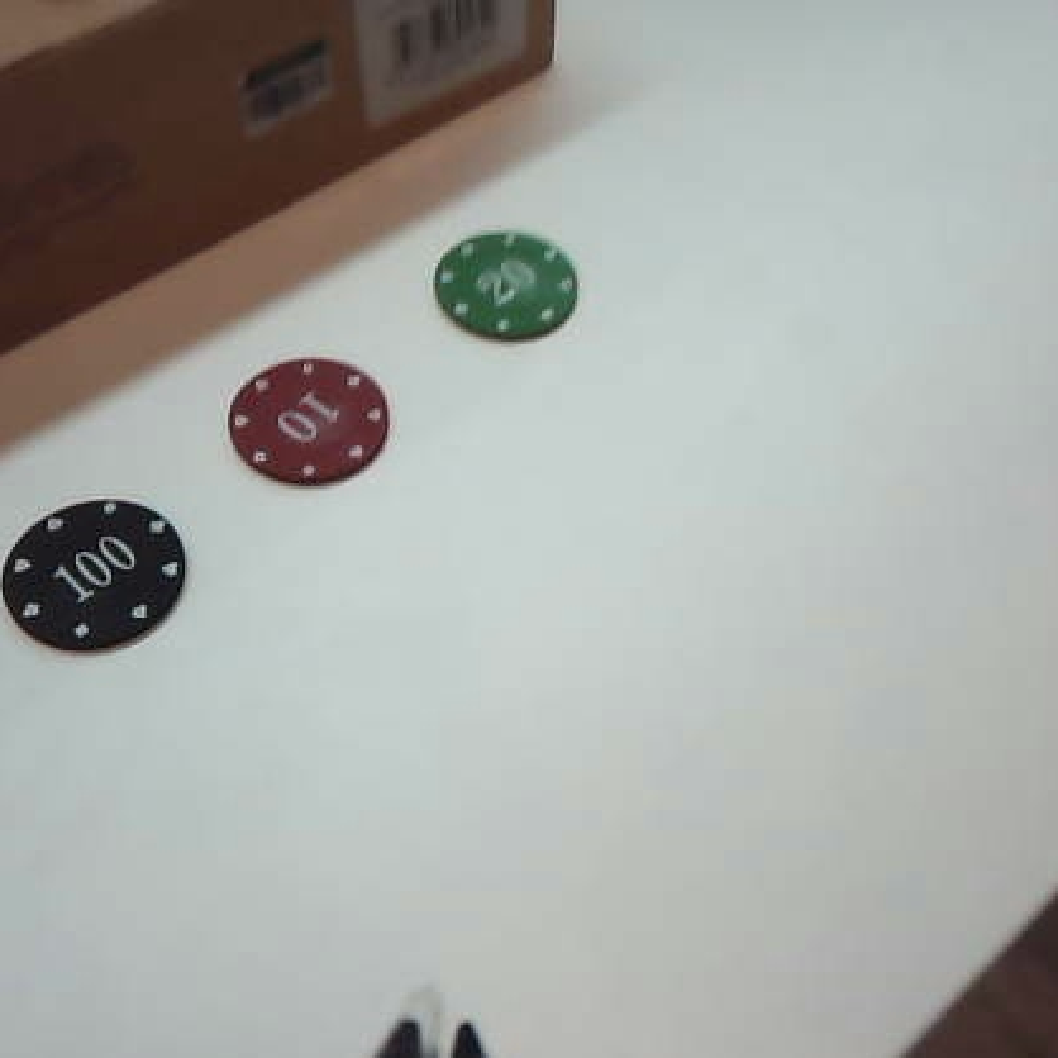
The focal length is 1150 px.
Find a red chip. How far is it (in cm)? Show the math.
Position in the image: (310, 416)
Endpoints: (229, 421), (388, 421)
Size in pixels = 388 − 229 = 159 px
Real size ≈ 3.8 cm
Distance = focal length × real size ÷ size in pixels = 1150 × 3.8 ÷ 159 = 27.5 cm
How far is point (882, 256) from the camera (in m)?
0.323
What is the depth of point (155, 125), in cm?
27.6
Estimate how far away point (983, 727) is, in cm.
24.7
